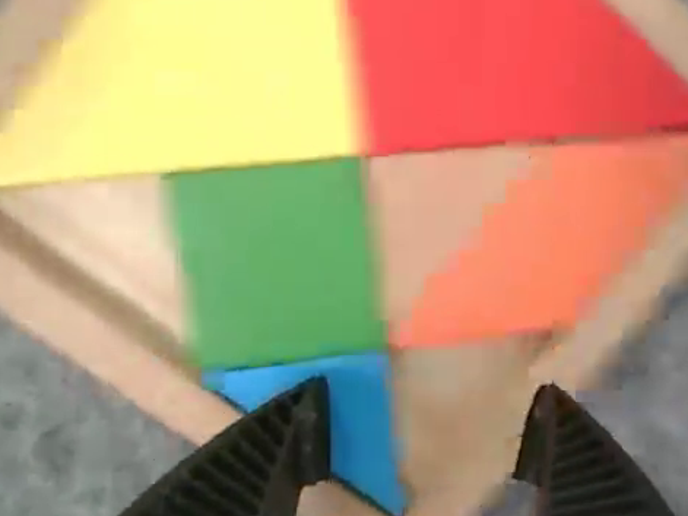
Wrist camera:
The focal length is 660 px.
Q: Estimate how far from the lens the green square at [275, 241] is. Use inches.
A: It's 4.7 inches away.
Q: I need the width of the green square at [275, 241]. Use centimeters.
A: About 3.4 centimeters, judging by the image.
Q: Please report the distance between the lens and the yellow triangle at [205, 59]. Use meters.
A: 0.112 meters, roughly.
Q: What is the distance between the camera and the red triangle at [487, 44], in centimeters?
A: About 11.7 centimeters from the camera.
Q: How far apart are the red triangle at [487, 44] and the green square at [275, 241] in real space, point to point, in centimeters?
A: 5.2 centimeters
